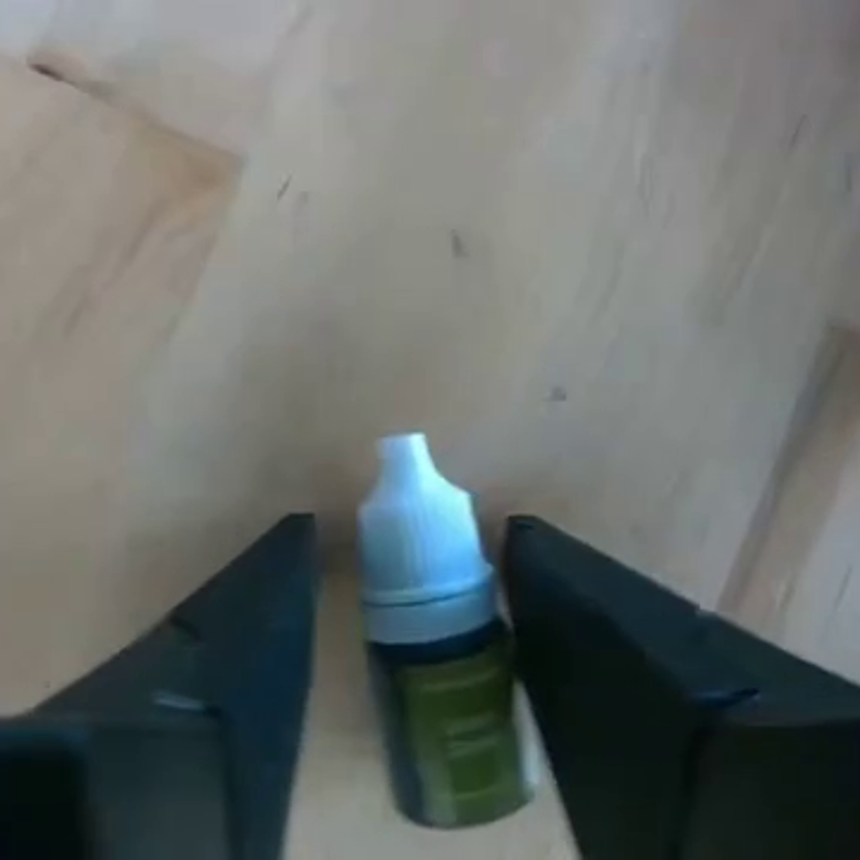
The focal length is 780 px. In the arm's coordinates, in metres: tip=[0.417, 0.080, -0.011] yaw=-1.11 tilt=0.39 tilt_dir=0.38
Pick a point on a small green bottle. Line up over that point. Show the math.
Small green bottle: pixel (433, 634)
Spot straight below the gripper: (428, 561)
Error right in the image ~ -0.003 m
Error up in the image ~ -0.005 m
Image right, in the arm's axes = (cos(yaw), sin(yaw)) = (cos(-1.11), sin(-1.11)) = (0.445, -0.896)
Image up, in the arm's axes = (-sin(yaw), cos(yaw)) = (0.896, 0.445)
Move = error right * image right + error up * image up = -0.003 * (0.445, -0.896) + (-0.005) * (0.896, 0.445) = (-0.006, 0.000) m
Target = tip + move = (0.417, 0.080) + (-0.006, 0.000) = (0.411, 0.080) m
Distance to move = sqrt((-0.006)**2 + 0.000**2) = 0.006 m
Already lined up (within 0.02 m)? 0.006 < 0.02, so yes
